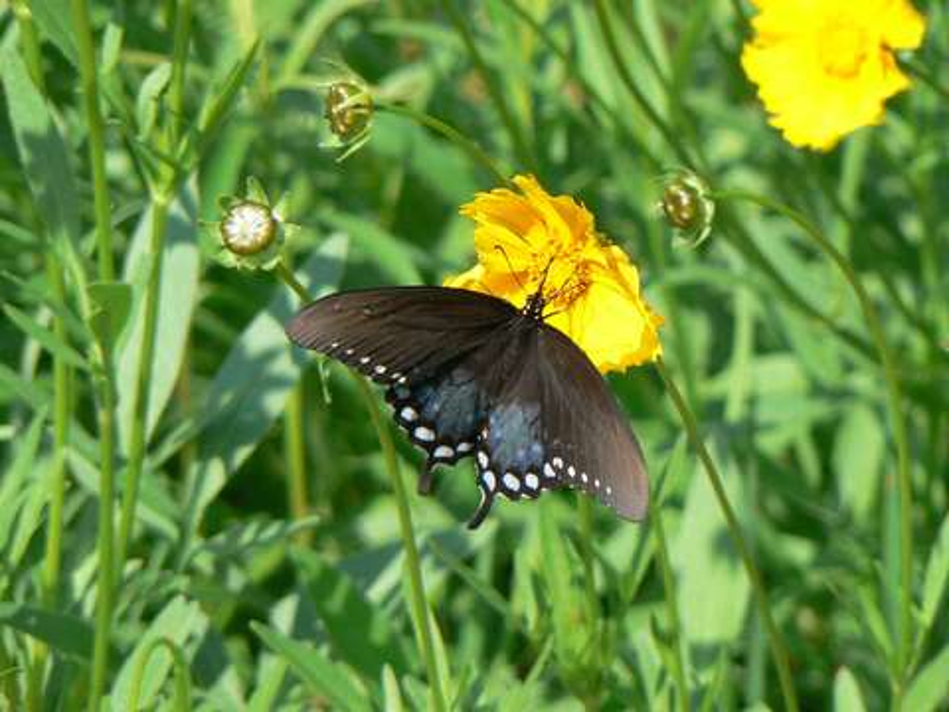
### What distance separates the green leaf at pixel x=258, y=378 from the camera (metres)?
about 0.734 m

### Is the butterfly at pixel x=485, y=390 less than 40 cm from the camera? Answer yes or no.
no

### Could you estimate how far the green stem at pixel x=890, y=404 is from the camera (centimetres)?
about 61.1 cm

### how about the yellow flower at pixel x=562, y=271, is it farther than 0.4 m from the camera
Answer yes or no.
yes

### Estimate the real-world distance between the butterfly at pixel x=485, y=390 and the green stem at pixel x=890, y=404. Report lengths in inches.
about 3.5 in

